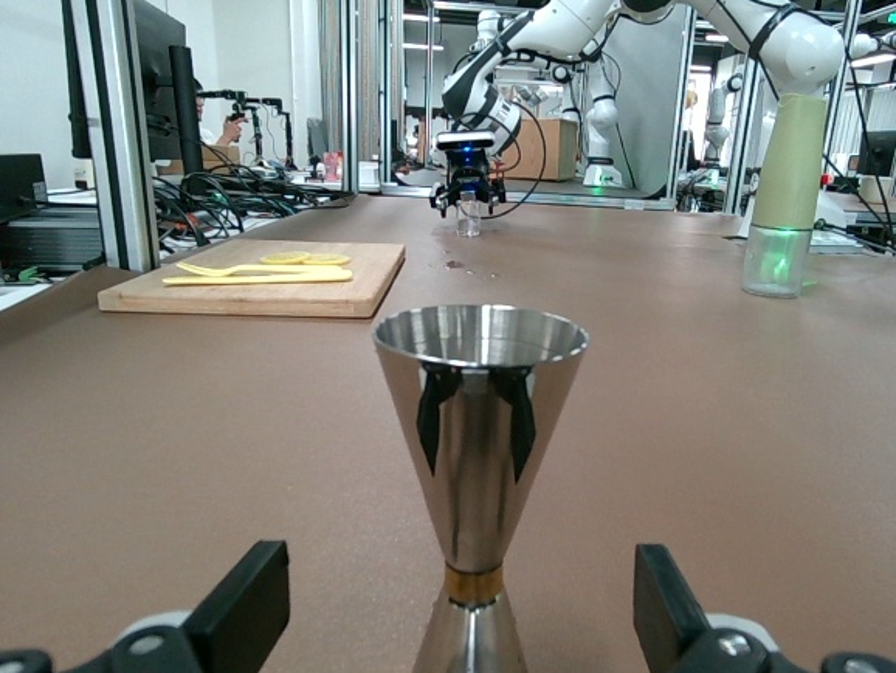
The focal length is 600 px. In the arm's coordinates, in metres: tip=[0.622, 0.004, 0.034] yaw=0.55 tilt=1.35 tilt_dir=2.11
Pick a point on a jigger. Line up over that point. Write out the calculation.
Jigger: pixel (481, 376)
Spot straight below the gripper: (463, 554)
Gap right in the picture ≈ 0.005 m
Gap up in the picture ≈ -0.029 m (as if seen from straight overhead; perspective puts the point's pixel above the landing spot)
Picture right, in the arm's axes = (cos(yaw), sin(yaw)) = (cos(0.55), sin(0.55)) = (0.853, 0.523)
Picture up, in the arm's axes = (-sin(yaw), cos(yaw)) = (-0.523, 0.853)
Move = gap right × picture right + gap up × picture up = 0.005 × (0.853, 0.523) + (-0.029) × (-0.523, 0.853) = (0.019, -0.022) m
Target = tip + move = (0.622, 0.004) + (0.019, -0.022) = (0.641, -0.018) m
Length of the move = √(0.019² + (-0.022)²) = 0.029 m
Lined up to begin with (within 0.02 m)? 0.029 ≥ 0.02, so no
